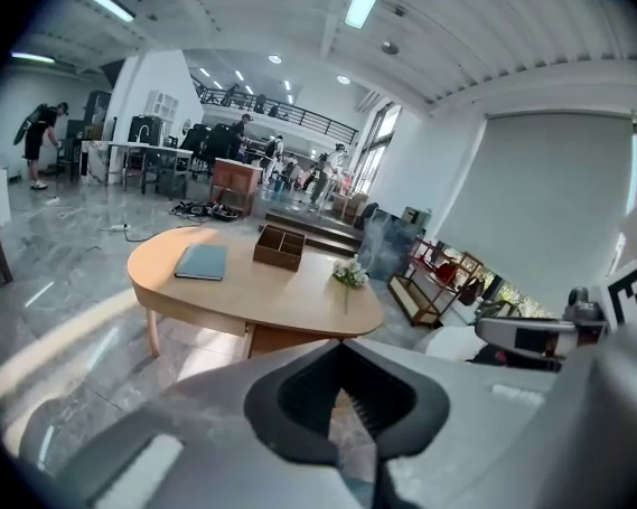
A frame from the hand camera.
Give me the range from the camera to the spot at (231, 231). Answer in m.
1.91 m
Need depth of the spot at (449, 149) from the camera. Answer in m.
1.56 m
What's the distance to the spot at (315, 187) from the camera position? Answer in m.
3.68 m
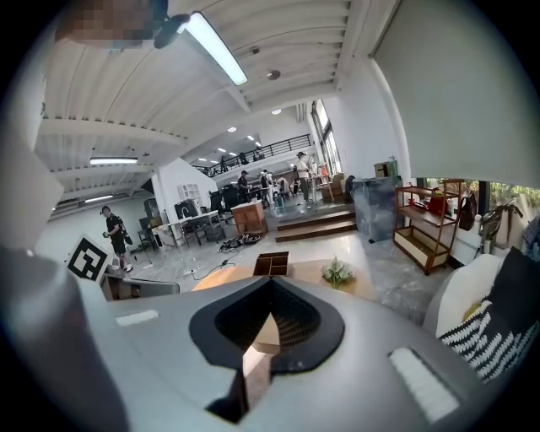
Give me the range from the camera to the spot at (332, 114). Answer in m.
2.56 m
Need depth of the spot at (241, 239) from the camera. Answer in m.
2.48 m
What's the distance to the spot at (225, 102) from the camera position? Answer in m.
1.89 m
